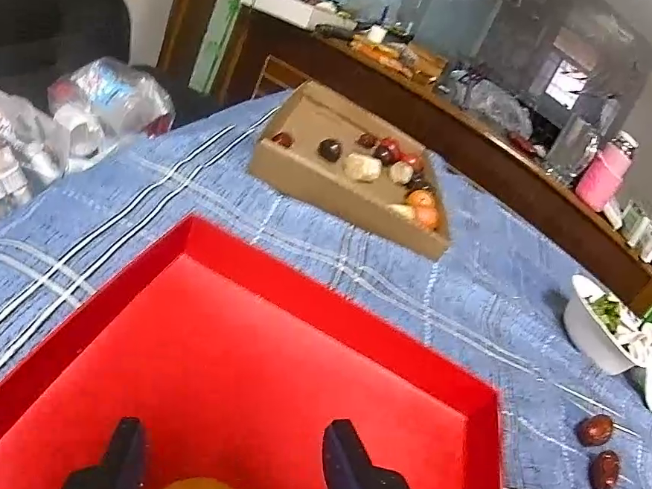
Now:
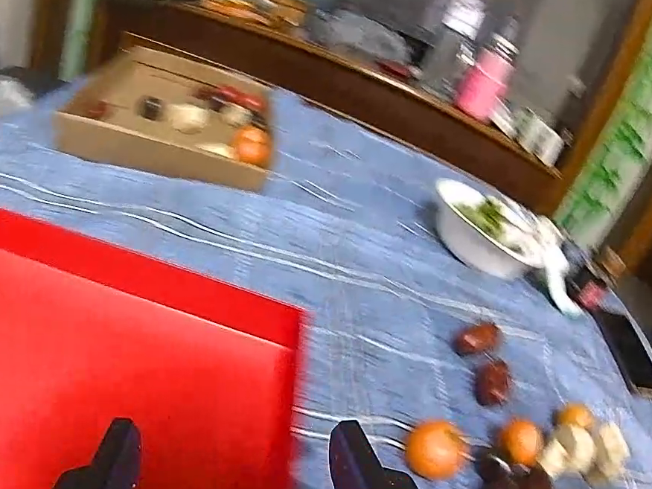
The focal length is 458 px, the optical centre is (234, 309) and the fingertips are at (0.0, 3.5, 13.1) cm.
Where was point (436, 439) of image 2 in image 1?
out of view
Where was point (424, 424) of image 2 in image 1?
out of view
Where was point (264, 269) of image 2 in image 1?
[442, 338]
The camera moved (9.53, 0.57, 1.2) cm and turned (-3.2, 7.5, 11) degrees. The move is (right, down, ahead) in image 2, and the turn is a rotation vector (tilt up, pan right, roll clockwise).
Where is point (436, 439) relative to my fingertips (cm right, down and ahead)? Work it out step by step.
In image 1: out of view, so can't triangulate
Depth ≈ 23.0 cm
Right of the camera ≈ 11.3 cm
Down from the camera ≈ 7.3 cm
Offset = (right, down, depth) − fingertips = (11.3, 7.3, 23.0) − (0.0, 3.5, 13.1) = (11.3, 3.8, 9.9) cm
Would closing now pinch that exact spot? no
